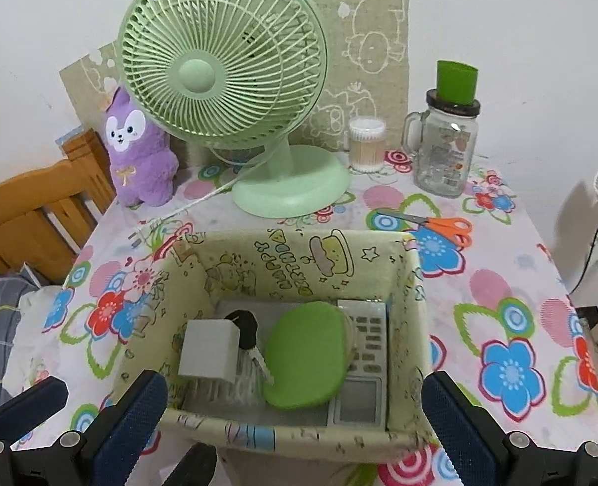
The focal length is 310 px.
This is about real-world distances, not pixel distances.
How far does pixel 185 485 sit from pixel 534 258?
421mm

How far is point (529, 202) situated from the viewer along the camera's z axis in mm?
554

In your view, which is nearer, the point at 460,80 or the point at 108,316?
the point at 460,80

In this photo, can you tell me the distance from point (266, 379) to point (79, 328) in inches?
11.17

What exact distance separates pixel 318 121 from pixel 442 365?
0.415 meters

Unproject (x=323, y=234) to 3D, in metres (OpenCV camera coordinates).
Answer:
(0.019, -0.006, 0.236)

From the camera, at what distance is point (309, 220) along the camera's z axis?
39.5 centimetres

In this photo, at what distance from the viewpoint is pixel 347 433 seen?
131 millimetres

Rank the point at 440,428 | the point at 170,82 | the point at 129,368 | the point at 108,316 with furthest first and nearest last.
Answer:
the point at 108,316, the point at 170,82, the point at 129,368, the point at 440,428

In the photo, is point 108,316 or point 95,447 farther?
point 108,316

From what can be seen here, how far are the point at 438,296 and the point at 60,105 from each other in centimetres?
71.7

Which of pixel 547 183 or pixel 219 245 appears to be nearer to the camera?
pixel 219 245

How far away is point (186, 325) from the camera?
0.245 m

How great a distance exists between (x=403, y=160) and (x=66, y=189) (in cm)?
68.8

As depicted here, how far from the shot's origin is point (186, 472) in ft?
0.239

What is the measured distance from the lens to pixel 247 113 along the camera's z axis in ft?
0.888

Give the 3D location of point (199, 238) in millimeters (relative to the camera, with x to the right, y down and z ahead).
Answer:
(-84, -5, 251)

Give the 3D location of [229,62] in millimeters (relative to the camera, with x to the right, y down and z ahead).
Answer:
(-58, -157, 225)

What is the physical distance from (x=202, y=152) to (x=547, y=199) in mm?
754

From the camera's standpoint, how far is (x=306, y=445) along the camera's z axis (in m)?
0.129

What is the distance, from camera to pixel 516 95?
401 millimetres

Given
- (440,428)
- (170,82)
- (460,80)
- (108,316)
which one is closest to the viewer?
(440,428)

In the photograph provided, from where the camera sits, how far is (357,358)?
230 millimetres
